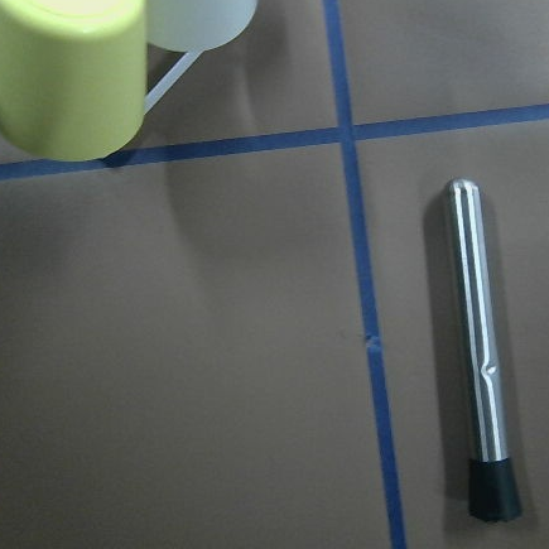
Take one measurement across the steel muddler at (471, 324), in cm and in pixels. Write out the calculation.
Physical size ≈ 20.9 cm
Edge pixels: (452, 181), (497, 521)
Apparent size = √((497 - 452)² + (521 - 181)²) = 343 px
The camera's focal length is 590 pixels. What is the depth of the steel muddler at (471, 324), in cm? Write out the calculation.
Depth = focal length · physical size / apparent size = 590 · 20.9 / 343 = 36.0 cm
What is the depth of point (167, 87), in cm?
36.4
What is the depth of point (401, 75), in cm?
37.4
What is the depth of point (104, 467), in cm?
36.1
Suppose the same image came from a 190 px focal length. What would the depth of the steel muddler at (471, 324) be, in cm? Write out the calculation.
Depth = focal length · physical size / apparent size = 190 · 20.9 / 343 = 11.6 cm
